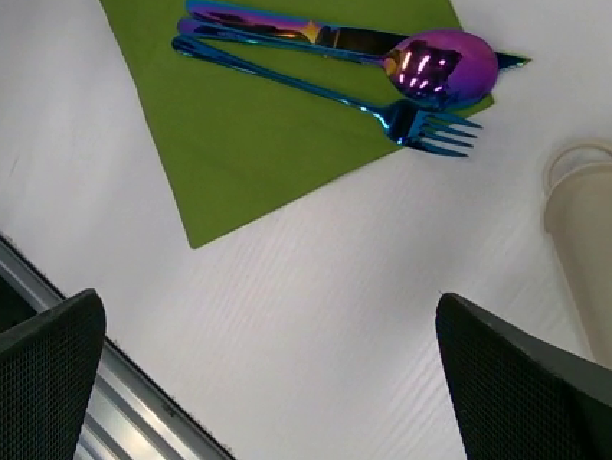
Next: depth of the napkin at (248,133) minus depth of the point at (474,153).
5.4 cm.
Next: depth of the point at (219,129) minus depth of the point at (506,407).
24.7 cm.
Next: depth of the point at (42,100) minus depth of the point at (501,277).
13.6 cm.
